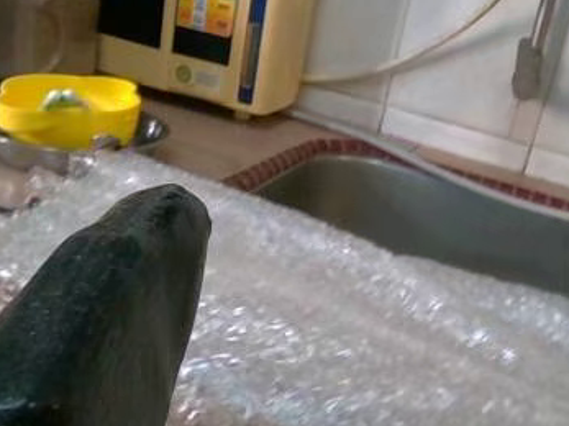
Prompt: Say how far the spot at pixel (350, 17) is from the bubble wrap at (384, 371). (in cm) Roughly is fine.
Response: 61

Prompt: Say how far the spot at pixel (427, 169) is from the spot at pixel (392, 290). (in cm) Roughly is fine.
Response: 39

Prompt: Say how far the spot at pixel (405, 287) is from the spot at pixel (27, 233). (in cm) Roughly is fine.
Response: 23

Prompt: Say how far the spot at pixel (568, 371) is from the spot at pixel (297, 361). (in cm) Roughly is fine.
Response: 15

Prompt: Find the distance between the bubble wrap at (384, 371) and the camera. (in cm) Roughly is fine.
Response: 32

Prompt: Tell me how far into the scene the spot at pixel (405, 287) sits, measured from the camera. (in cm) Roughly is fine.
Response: 39

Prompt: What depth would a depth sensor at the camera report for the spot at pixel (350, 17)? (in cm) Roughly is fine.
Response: 83

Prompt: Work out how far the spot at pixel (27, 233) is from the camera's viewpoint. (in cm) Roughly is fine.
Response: 40

